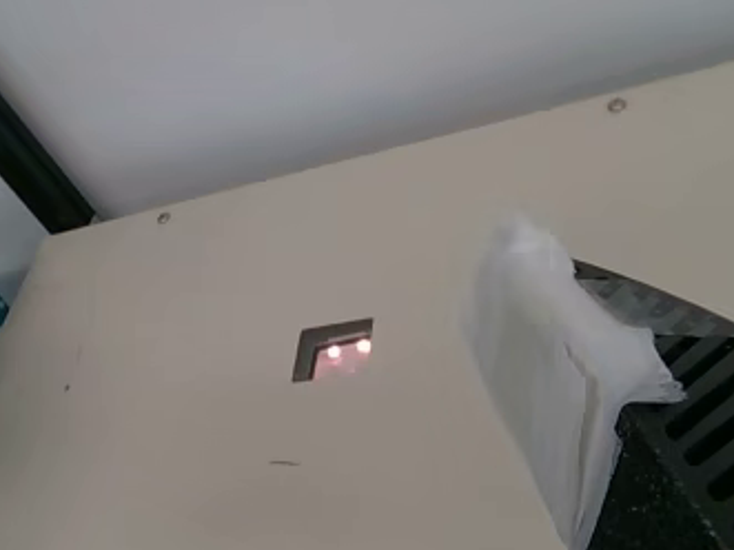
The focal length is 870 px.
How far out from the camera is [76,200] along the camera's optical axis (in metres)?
0.942

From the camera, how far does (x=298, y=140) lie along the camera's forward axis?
2.850 ft

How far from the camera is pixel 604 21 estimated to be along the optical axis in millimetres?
743

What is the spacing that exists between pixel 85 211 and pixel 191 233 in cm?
19.1

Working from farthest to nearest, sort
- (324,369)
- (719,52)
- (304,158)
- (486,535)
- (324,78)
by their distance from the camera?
(304,158) → (324,78) → (719,52) → (324,369) → (486,535)

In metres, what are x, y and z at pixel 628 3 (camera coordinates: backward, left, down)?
(-0.731, -0.209, -0.219)

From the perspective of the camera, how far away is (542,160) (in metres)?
0.711

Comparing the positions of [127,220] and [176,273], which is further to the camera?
[127,220]

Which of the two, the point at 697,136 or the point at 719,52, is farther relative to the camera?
the point at 719,52

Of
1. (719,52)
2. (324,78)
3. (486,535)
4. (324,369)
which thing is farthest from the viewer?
(324,78)

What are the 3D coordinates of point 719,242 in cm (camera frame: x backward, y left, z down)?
(-59.4, -22.7, -2.1)

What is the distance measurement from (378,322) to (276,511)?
16.3cm

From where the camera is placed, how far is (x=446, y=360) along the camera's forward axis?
2.023ft

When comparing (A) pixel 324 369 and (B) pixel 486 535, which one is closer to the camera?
(B) pixel 486 535

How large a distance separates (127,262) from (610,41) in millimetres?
484

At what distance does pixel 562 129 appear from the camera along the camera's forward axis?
2.385 feet

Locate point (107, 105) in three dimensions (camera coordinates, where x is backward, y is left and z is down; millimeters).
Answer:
(-866, 265, -173)

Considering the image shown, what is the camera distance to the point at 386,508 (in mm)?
555

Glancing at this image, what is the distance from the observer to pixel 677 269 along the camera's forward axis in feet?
1.943

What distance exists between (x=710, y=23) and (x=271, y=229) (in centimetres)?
40.1

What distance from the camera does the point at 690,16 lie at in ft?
2.406

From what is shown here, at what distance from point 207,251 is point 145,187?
0.605ft

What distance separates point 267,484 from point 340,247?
0.728 feet
